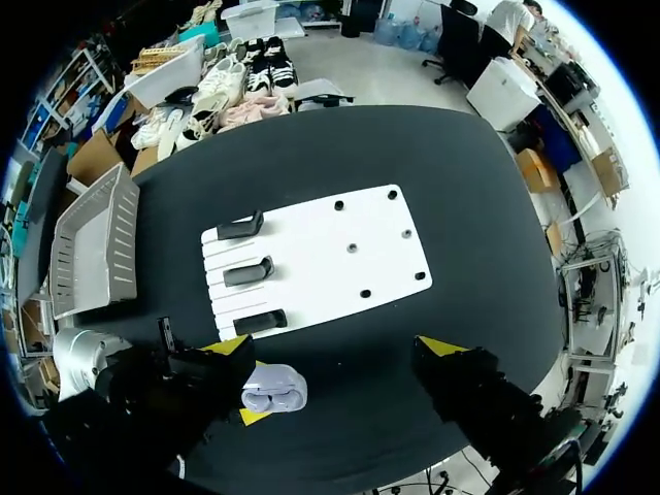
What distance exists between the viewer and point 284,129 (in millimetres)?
322

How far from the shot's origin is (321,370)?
25.9 centimetres

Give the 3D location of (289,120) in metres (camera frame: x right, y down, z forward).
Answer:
(-0.081, -0.249, 0.327)

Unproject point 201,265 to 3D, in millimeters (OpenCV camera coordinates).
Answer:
(-190, 9, 271)

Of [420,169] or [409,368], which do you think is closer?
[409,368]

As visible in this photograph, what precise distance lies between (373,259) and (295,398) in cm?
19.9

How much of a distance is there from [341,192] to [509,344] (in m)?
0.409

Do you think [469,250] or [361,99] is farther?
[361,99]

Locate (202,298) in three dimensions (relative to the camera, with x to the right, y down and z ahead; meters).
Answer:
(-0.185, 0.056, 0.263)

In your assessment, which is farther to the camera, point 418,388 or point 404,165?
point 404,165

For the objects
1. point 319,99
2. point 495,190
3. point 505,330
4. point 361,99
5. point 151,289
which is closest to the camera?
point 151,289

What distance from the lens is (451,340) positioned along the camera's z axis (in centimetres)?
27.8

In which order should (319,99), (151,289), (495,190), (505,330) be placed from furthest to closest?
(319,99) > (495,190) > (505,330) > (151,289)

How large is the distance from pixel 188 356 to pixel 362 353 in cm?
24.2

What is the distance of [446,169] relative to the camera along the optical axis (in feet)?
1.088

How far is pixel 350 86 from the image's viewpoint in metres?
1.353

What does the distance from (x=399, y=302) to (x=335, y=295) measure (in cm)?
8.9

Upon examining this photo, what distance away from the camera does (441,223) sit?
31.0cm

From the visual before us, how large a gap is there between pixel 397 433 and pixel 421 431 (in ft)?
0.142

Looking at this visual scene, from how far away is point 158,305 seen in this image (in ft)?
0.829

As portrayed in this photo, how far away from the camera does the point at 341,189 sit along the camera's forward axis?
0.306 metres

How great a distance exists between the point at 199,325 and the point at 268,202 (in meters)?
0.204

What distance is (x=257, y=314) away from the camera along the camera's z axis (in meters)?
0.259
